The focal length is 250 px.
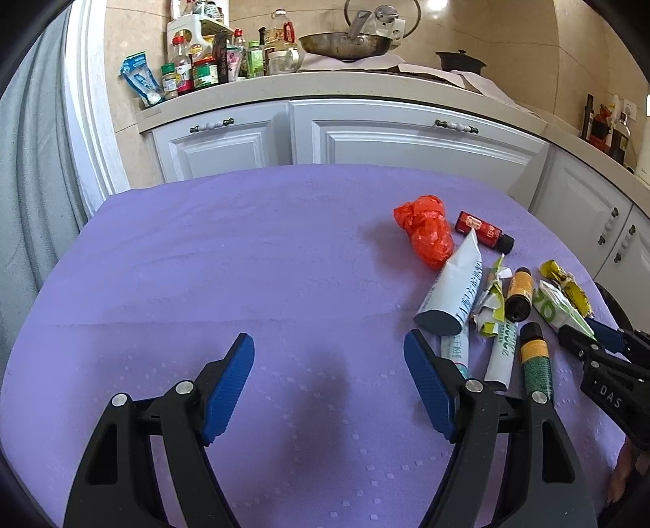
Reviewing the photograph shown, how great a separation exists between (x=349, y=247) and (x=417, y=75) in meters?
0.594

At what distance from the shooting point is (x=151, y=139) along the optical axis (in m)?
0.482

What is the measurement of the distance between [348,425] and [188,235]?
0.825 feet

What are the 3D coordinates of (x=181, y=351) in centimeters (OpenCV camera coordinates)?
(-10.5, 5.6, 15.0)

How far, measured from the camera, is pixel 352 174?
13.96 inches

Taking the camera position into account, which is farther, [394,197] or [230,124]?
[230,124]

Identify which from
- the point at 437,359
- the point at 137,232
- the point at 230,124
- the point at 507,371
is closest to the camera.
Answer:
the point at 437,359

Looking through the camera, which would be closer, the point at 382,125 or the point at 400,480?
the point at 400,480

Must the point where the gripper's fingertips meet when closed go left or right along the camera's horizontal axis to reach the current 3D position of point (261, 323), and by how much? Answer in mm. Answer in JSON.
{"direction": "left", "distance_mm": 47}

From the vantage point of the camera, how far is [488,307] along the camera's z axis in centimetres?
15.1

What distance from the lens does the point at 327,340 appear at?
16.0 cm

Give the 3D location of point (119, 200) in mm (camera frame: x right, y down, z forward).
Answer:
(-404, -140, 339)

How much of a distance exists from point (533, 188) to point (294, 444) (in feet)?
3.041

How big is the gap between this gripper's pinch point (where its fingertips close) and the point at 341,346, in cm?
3.0

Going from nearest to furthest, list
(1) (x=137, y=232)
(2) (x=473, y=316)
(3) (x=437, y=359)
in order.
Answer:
(3) (x=437, y=359)
(2) (x=473, y=316)
(1) (x=137, y=232)

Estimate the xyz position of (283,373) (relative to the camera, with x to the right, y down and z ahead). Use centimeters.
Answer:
(-2.7, 6.2, 14.2)

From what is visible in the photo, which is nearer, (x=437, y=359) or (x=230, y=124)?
(x=437, y=359)

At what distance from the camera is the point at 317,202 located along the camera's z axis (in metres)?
0.292

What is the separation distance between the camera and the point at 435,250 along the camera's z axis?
0.181 m

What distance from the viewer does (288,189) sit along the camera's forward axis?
12.65 inches

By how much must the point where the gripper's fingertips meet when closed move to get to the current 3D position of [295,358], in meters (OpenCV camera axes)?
(-0.020, 0.019, 0.020)

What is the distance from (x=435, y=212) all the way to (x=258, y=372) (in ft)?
0.620

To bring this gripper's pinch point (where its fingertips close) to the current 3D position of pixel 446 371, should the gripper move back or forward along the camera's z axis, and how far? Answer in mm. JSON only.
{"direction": "back", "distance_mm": 50}

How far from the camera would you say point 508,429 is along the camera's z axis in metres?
0.056

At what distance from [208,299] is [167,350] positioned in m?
0.055

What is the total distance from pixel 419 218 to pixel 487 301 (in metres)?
0.090

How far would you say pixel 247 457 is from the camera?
4.04 inches
